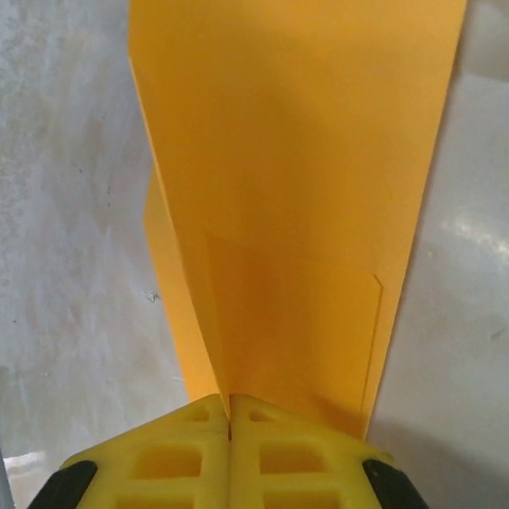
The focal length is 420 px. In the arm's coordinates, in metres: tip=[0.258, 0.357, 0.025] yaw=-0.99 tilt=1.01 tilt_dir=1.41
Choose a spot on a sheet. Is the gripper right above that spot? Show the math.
Sheet: pixel (299, 191)
Where the gripper would land: (270, 408)
Gap right in the picture ≈ 0.012 m
Gap up in the picture ≈ 0.052 m
Picture right, in the arm's axes = (cos(yaw), sin(yaw)) = (cos(-0.99), sin(-0.99)) = (0.549, -0.836)
Picture up, in the arm's axes = (-sin(yaw), cos(yaw)) = (0.836, 0.549)
Move = gap right × picture right + gap up × picture up = 0.012 × (0.549, -0.836) + 0.052 × (0.836, 0.549) = (0.050, 0.019) m
Target = tip + move = (0.258, 0.357) + (0.050, 0.019) = (0.308, 0.376) m
Length of the move = √(0.050² + 0.019²) = 0.053 m
Lined up (within 0.02 m)? 0.053 ≥ 0.02, so no
